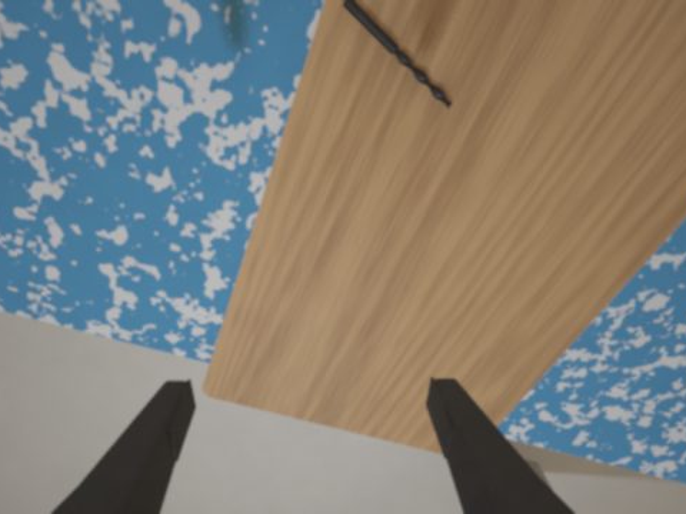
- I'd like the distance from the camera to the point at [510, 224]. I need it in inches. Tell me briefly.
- Relative to the camera, the point at [510, 224] sits at a depth of 8.9 in.
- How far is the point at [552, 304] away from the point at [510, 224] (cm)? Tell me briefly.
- Measured in 3D, the distance from the point at [552, 304] to the point at [510, 224] is 7.2 cm.
